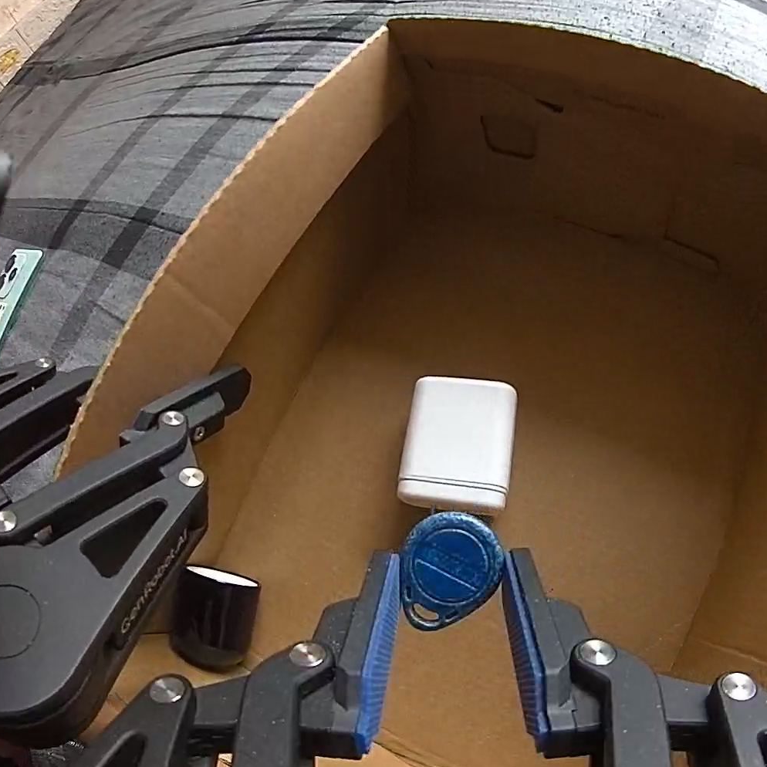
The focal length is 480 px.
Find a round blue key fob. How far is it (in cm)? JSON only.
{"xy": [451, 559], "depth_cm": 11.7}
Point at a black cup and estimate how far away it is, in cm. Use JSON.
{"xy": [214, 616], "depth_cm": 17.3}
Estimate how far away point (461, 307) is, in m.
0.225
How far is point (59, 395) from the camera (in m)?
0.113
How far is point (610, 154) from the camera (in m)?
0.181
